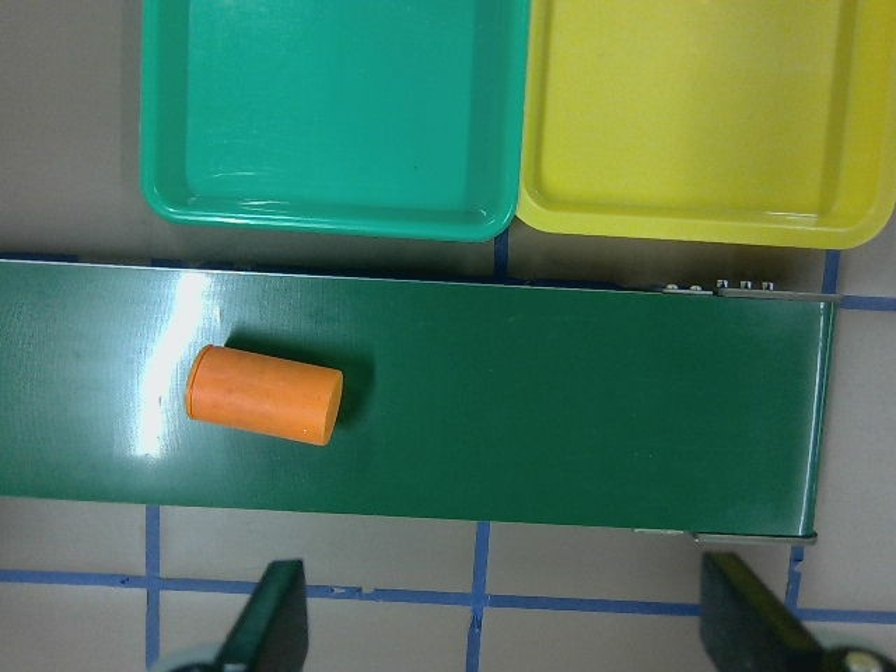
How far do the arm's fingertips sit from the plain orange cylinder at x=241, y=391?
It measures 25.4 cm.
